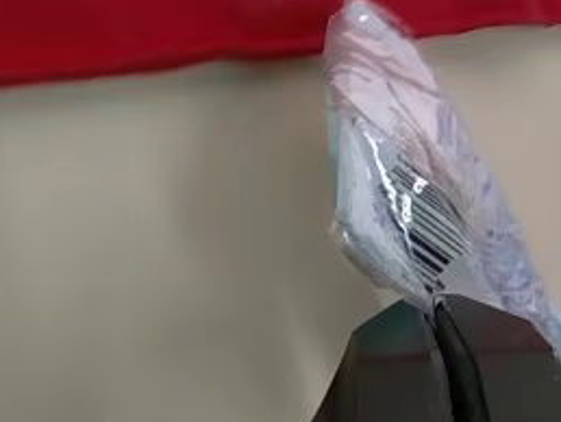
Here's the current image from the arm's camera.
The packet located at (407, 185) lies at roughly eleven centimetres from the camera.
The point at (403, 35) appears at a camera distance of fourteen centimetres.
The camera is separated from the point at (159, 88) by thirteen centimetres.
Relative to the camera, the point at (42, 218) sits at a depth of eleven centimetres.
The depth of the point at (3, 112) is eleven centimetres.
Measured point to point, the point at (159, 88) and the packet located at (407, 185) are four centimetres apart.
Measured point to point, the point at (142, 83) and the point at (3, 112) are two centimetres apart.
